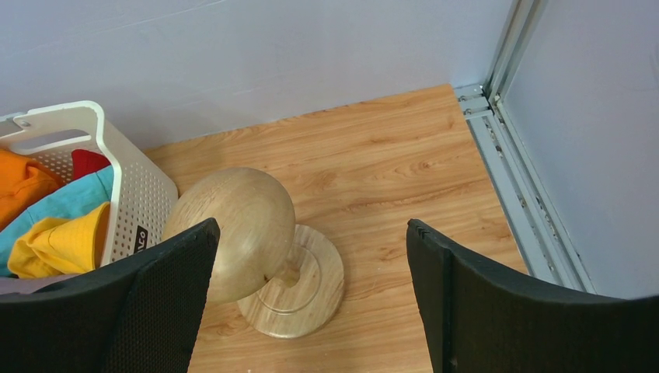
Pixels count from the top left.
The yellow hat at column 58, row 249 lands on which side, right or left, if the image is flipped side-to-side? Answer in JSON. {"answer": "right"}
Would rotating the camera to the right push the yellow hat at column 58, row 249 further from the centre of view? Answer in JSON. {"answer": "yes"}
